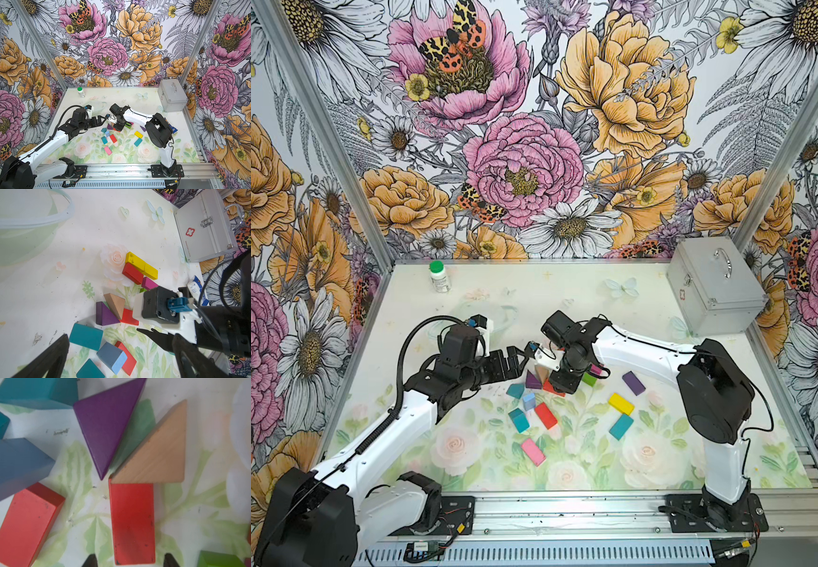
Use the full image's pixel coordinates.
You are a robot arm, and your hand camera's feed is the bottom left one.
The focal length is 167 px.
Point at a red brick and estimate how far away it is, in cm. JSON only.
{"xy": [131, 521], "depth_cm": 11.5}
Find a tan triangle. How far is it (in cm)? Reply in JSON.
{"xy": [156, 454], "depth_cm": 9.2}
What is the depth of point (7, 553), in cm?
12.4
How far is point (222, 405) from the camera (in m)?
0.112
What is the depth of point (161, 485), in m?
0.124
